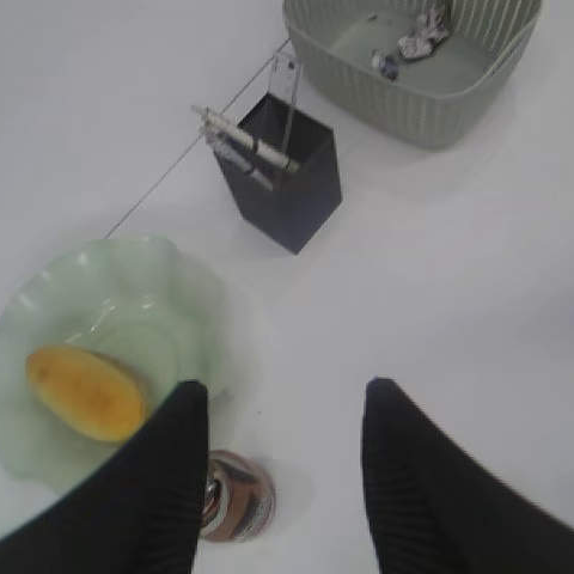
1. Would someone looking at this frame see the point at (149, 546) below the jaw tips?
Yes.
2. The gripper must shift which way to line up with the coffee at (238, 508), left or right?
My answer: left.
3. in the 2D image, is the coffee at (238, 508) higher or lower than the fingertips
In the 2D image, the coffee at (238, 508) appears lower than the fingertips.
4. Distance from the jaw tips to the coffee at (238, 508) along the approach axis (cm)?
Still 19.1 cm.
